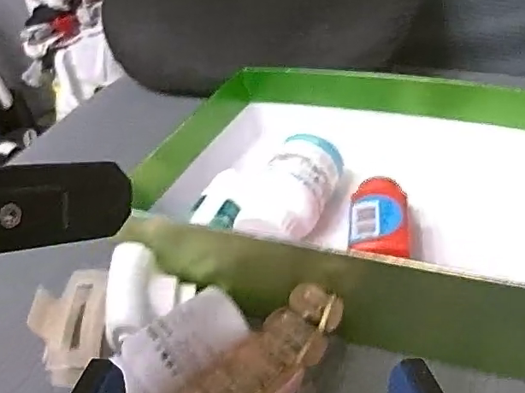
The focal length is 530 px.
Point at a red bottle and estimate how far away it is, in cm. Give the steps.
Position in the image: (380, 218)
Opposite edges: (348, 214), (411, 219)
Apparent size = √((411 − 348)² + (219 − 214)²) = 63 px
Real size ≈ 3.6 cm
Depth = focal length × real size / apparent size = 530 × 3.6 / 63 = 30.3 cm
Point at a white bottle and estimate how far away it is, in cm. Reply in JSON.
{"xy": [182, 338], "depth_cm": 26.7}
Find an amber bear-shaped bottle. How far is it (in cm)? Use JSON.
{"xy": [262, 367], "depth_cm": 25.1}
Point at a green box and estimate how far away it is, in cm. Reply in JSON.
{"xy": [441, 317], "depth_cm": 24.7}
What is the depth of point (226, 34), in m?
0.524
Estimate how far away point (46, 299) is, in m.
0.324
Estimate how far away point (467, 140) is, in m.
0.387
